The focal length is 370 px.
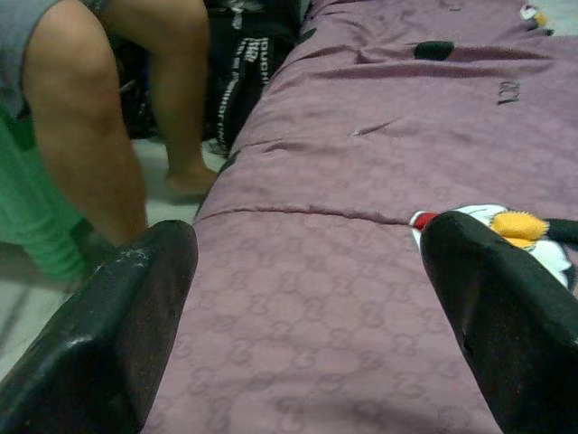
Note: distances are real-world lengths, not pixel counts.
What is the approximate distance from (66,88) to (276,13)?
2.450 ft

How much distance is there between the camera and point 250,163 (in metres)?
0.370

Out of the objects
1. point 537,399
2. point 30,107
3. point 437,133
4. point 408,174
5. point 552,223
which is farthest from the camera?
point 30,107

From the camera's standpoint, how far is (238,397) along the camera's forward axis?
0.171 m

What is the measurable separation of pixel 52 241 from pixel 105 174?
1.104 feet

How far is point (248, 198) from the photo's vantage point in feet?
1.037

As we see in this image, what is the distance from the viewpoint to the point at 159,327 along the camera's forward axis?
0.074m

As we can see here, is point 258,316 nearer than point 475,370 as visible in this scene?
No

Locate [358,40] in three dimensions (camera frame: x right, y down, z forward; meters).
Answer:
(0.123, -0.319, 0.665)

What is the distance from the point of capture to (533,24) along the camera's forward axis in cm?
70.3

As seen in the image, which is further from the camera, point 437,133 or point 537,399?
point 437,133

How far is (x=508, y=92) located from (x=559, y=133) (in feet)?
0.366

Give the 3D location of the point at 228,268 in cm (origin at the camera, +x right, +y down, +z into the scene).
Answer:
(-4.1, 3.5, 24.3)

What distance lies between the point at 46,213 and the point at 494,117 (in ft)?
2.570

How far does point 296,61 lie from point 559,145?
428mm

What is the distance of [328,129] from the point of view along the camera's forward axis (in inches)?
15.66

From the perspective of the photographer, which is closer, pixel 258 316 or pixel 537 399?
pixel 537 399

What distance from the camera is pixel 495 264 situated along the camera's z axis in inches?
2.75

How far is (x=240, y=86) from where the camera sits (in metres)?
1.019

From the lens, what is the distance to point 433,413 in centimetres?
15.8

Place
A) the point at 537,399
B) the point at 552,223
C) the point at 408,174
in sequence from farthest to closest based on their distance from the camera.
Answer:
the point at 408,174 > the point at 552,223 > the point at 537,399

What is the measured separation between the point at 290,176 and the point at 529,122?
10.75 inches

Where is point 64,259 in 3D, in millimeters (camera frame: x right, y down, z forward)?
(-484, 91, 785)
